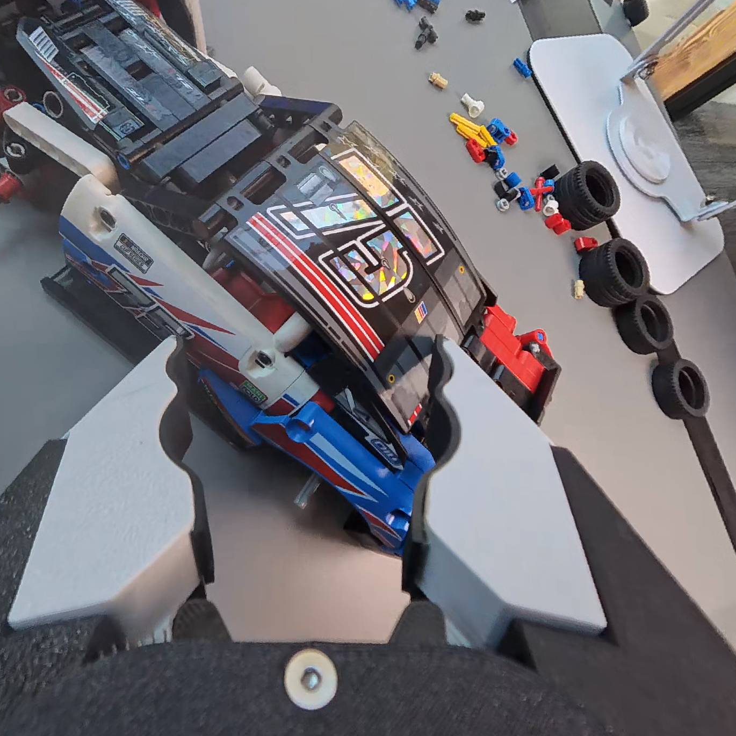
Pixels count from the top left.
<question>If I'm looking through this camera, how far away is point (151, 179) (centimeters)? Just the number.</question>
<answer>13</answer>
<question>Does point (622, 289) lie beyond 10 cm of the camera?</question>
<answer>yes</answer>
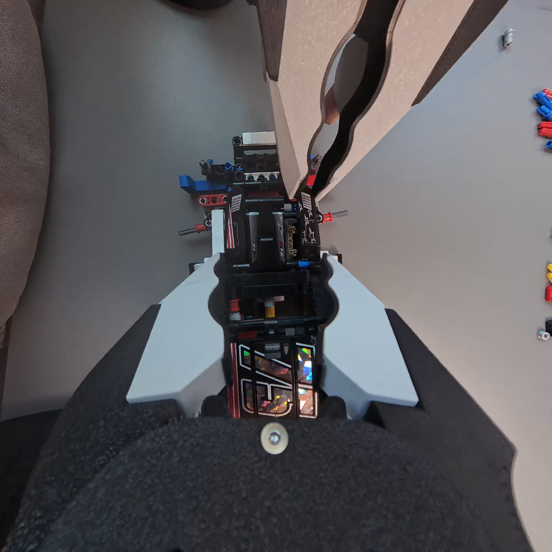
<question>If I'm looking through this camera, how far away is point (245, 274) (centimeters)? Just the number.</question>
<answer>15</answer>
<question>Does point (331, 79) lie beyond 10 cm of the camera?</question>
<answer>yes</answer>
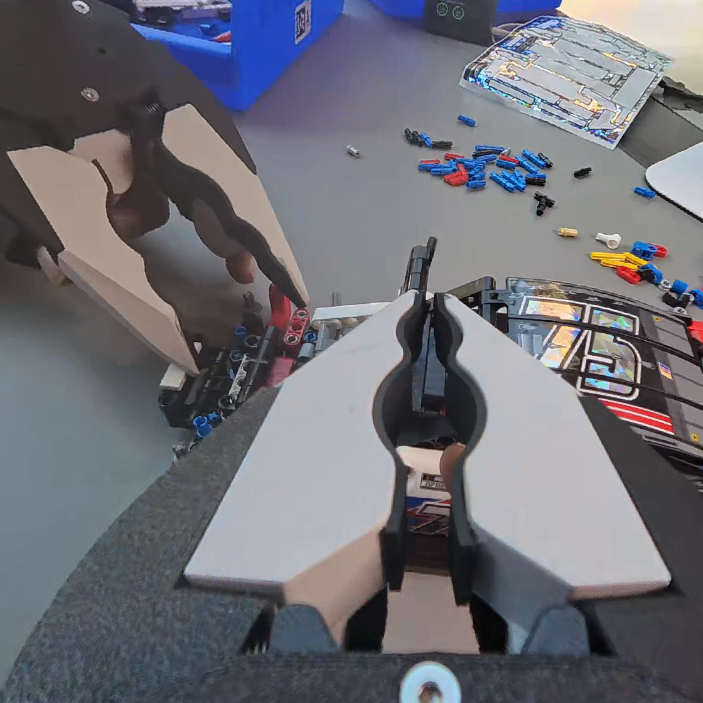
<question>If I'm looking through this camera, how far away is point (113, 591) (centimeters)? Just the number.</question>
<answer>7</answer>
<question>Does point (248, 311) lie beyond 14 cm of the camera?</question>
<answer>yes</answer>
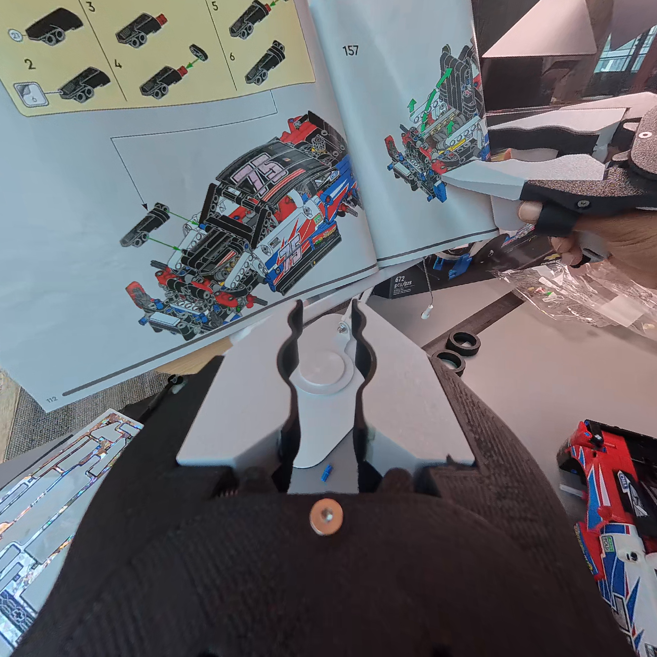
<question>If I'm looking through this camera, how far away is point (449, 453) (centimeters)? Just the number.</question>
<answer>7</answer>
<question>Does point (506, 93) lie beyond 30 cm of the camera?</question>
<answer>yes</answer>
